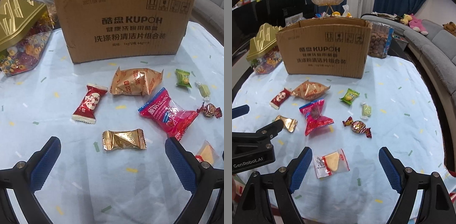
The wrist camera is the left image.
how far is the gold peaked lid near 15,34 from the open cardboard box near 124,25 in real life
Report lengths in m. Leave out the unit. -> 0.206
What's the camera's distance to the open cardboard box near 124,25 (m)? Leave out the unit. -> 0.187
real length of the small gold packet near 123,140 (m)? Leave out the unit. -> 0.057
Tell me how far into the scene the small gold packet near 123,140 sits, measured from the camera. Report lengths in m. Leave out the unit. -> 0.163
